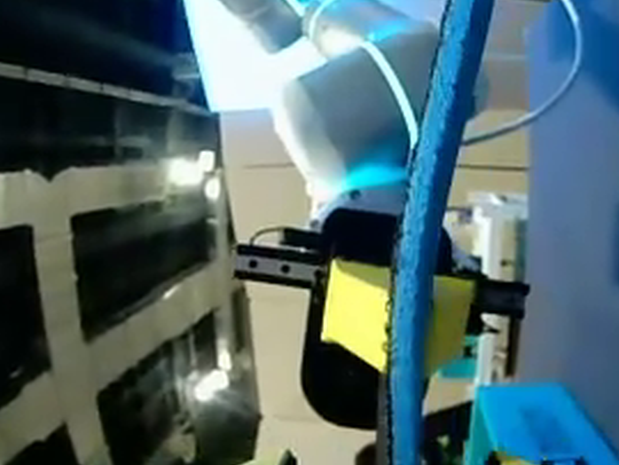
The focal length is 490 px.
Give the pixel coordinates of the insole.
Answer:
[413,280]

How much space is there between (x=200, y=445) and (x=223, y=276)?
243.9 centimetres

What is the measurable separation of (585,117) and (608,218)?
0.17 metres

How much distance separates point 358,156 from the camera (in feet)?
1.23

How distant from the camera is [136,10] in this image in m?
4.86

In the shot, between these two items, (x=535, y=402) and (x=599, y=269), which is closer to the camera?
(x=599, y=269)

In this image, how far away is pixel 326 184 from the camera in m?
0.39

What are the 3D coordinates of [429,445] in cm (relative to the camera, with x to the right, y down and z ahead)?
(48.0, 88.6, 183.0)

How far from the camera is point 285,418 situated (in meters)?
2.93

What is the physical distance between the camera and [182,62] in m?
5.75

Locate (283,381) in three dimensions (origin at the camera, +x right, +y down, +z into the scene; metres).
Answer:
(-0.176, 0.896, 2.848)

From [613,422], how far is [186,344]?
6118 millimetres

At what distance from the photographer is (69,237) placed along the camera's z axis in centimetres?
429.5

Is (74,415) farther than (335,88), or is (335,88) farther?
(74,415)

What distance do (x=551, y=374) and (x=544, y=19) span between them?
0.64m

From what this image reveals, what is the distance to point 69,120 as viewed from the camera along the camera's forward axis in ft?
13.93

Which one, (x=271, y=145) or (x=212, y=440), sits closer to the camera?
(x=271, y=145)

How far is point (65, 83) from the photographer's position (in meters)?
4.08
